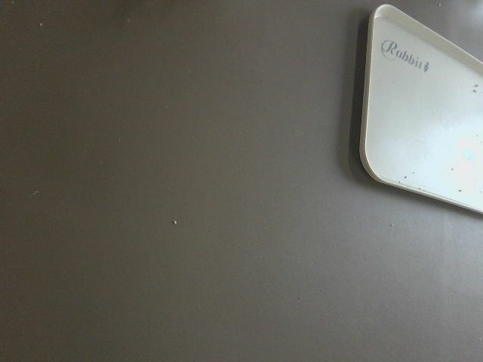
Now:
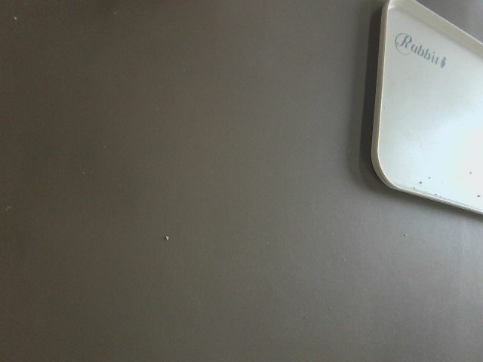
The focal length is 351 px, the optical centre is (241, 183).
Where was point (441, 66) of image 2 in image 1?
[425, 71]
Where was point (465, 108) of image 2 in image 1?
[447, 109]
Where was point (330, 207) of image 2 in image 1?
[322, 198]
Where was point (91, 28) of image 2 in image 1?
[107, 33]
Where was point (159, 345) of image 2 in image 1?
[168, 318]
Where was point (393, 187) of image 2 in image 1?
[380, 180]
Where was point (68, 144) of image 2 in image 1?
[87, 137]
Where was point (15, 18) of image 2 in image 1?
[40, 24]
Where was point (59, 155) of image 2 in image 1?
[79, 147]
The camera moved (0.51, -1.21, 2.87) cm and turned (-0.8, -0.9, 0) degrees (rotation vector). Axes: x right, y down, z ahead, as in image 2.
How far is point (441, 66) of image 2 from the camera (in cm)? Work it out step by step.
Same point in image 1: (425, 71)
Lens distortion: small
With the camera's turn undone = (425, 71) rotated by (0.8, 0.9, 0) degrees = (433, 65)
Shift in x = 433 − 441 = -8 px, too small to triangulate
Estimated depth ≈ 42.0 cm
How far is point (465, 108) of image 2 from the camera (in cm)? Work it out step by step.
Same point in image 1: (447, 109)
Lens distortion: small
With the camera's turn undone = (447, 109) rotated by (0.8, 0.9, 0) degrees = (455, 103)
Shift in x = 455 − 465 = -10 px
Pixels from centre = 455 − 241 = 214 px
Depth = (focal length × move right − pixels from centre × move ahead) / shift = (351 × 0.51 − 214 × 2.87) / (-10) = (179.01 − 614.18) / (-10) = -435.17 / (-10) = 43.5 cm
